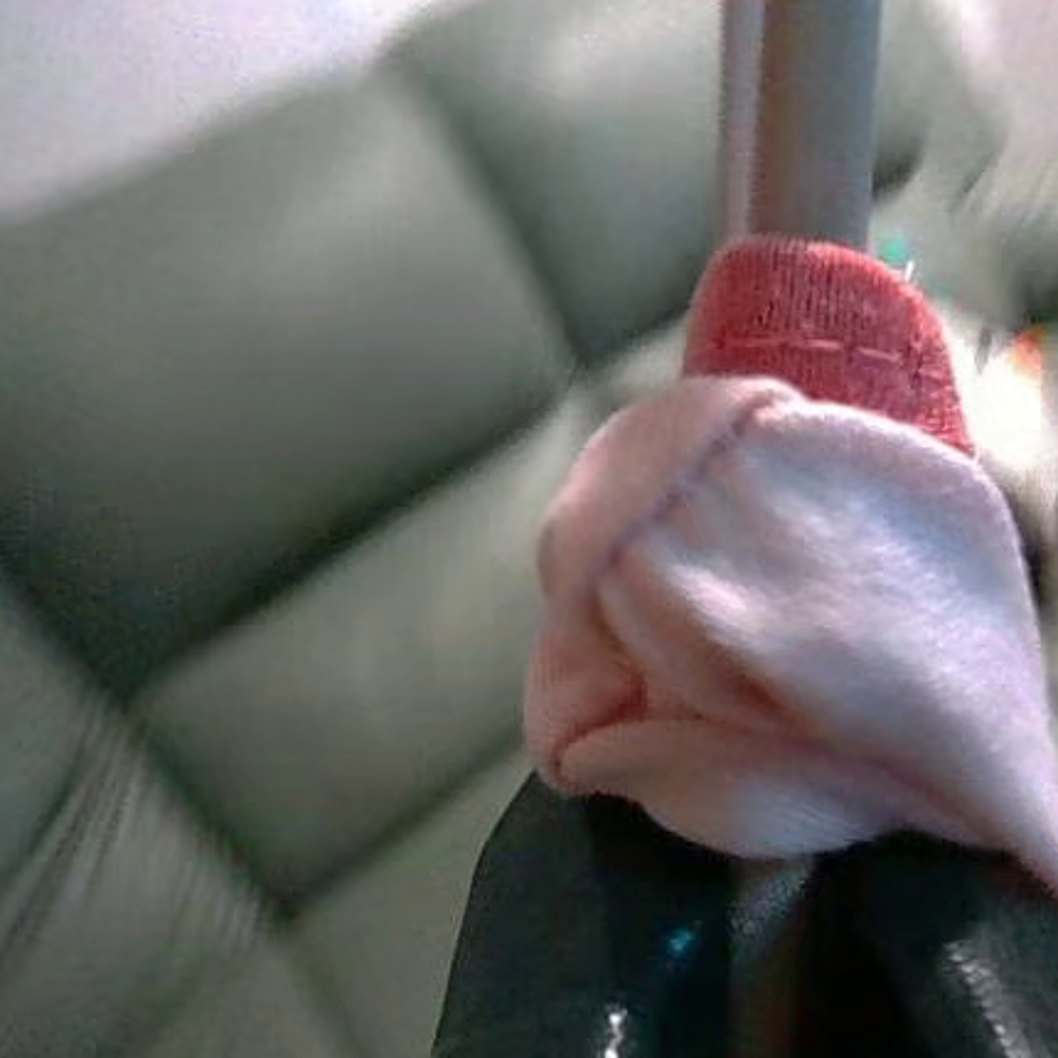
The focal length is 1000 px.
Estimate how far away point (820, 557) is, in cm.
6.1
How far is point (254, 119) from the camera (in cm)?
84.2
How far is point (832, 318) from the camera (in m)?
0.075
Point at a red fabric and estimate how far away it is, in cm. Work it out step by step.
Location: (820, 316)
Endpoints: (697, 290), (950, 363)
Size in pixels = sqrt((950 - 697)^2 + (363 - 290)^2) = 263 px
Physical size ≈ 2.1 cm
Depth = focal length * physical size / size in pixels = 1000 * 2.1 / 263 = 8.0 cm
